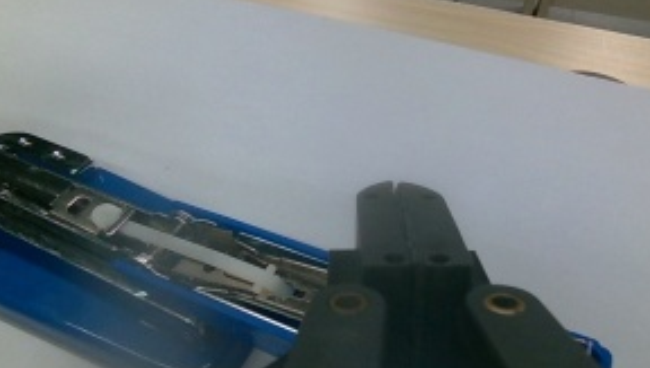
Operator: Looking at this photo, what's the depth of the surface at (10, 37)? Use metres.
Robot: 0.282
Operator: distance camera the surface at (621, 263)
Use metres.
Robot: 0.155
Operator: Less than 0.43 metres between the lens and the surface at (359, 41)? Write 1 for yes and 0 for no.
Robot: 1
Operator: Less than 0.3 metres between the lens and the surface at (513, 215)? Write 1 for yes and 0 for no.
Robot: 1
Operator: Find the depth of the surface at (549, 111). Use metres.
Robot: 0.215
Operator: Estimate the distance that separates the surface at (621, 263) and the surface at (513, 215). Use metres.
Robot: 0.037
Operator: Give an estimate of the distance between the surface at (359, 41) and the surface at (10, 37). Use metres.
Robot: 0.194
